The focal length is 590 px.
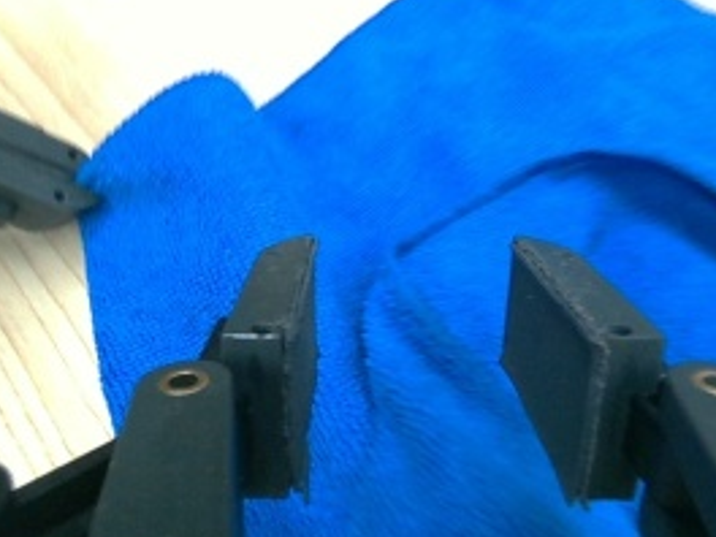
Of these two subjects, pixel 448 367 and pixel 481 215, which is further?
pixel 481 215

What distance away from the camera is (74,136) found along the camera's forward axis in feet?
0.64

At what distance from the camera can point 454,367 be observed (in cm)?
15.2

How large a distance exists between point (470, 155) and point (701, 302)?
7.8cm

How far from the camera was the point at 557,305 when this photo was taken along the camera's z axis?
81 millimetres

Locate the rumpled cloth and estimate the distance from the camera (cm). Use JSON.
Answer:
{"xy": [606, 126], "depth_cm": 18.9}

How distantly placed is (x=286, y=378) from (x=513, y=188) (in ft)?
0.41

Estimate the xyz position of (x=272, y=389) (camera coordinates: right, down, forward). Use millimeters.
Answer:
(-11, 15, 74)

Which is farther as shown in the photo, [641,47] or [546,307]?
[641,47]

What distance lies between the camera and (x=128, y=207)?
16.6cm

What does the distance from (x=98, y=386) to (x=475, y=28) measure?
170 mm

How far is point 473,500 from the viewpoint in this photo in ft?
0.45

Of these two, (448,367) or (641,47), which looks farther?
(641,47)

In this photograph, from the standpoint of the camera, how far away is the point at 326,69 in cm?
20.2

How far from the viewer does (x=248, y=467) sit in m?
0.08

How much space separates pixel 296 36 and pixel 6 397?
0.15 metres

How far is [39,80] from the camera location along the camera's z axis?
8.10 inches

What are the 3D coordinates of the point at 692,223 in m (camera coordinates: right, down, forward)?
(0.097, -0.013, 0.169)
